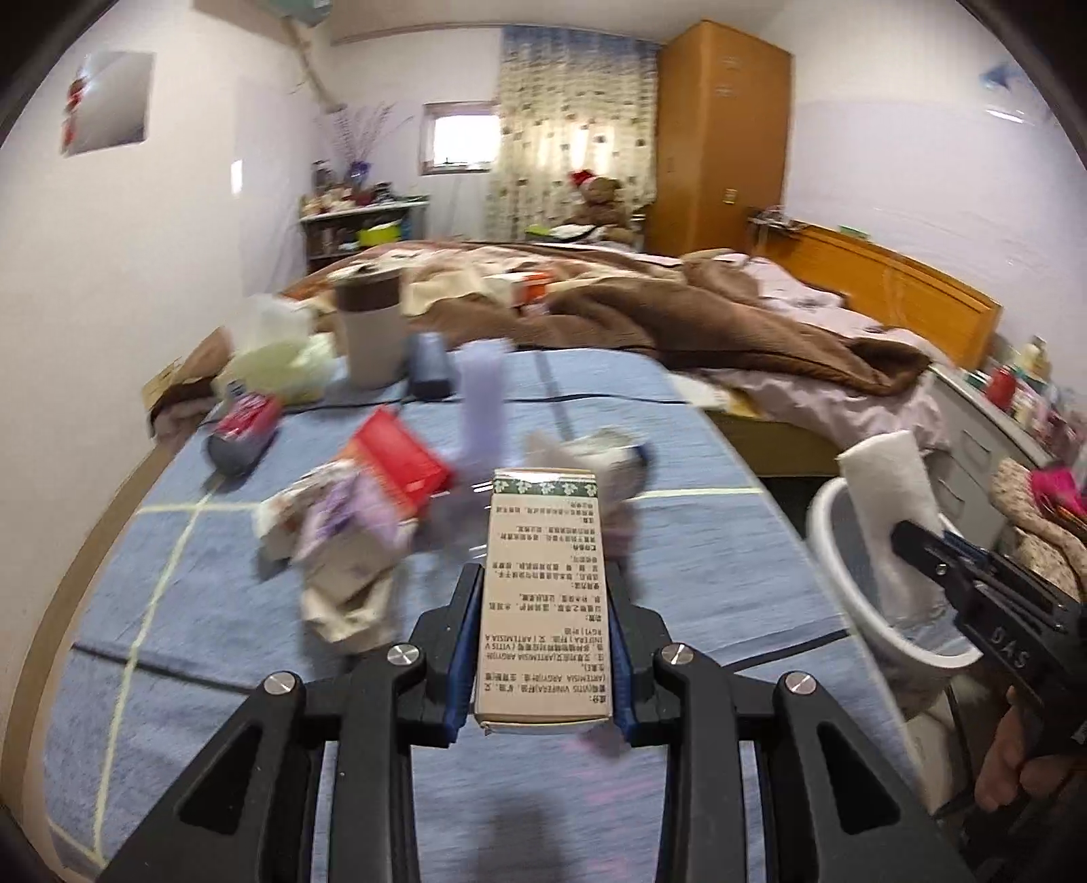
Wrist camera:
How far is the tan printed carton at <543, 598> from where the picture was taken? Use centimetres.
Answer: 9.7
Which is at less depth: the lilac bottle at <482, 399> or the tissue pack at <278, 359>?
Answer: lilac bottle
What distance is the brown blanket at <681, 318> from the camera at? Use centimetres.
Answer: 73.3
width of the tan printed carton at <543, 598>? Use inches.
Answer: 1.2
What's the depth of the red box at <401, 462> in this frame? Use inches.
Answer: 11.0
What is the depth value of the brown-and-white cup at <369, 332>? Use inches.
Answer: 15.8
